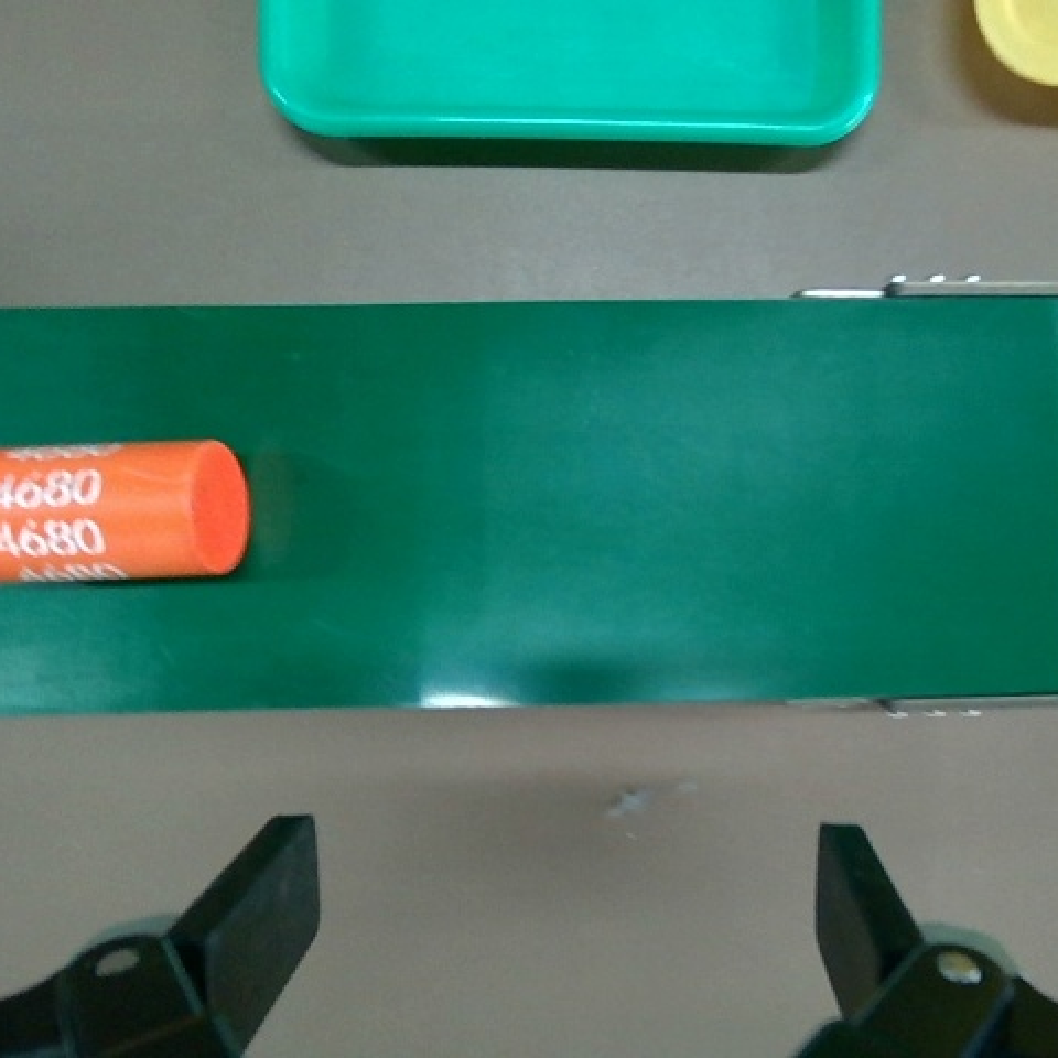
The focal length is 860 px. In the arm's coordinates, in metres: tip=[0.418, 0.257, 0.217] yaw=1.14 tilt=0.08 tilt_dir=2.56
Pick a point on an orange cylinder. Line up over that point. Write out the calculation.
Orange cylinder: pixel (91, 508)
Where the gripper would land: (594, 678)
Gap right in the picture: about -0.154 m
Gap up in the picture: about 0.067 m
Picture right, in the arm's axes = (cos(yaw), sin(yaw)) = (cos(1.14), sin(1.14)) = (0.418, 0.909)
Picture up, in the arm's axes = (-sin(yaw), cos(yaw)) = (-0.909, 0.418)
Move = gap right * picture right + gap up * picture up = -0.154 * (0.418, 0.909) + 0.067 * (-0.909, 0.418) = (-0.125, -0.112) m
Goal = tip + move = (0.418, 0.257) + (-0.125, -0.112) = (0.293, 0.145) m
Distance to move = sqrt((-0.125)^2 + (-0.112)^2) = 0.168 m
Lined up to begin with (within 0.02 m)? 0.168 >= 0.02, so no
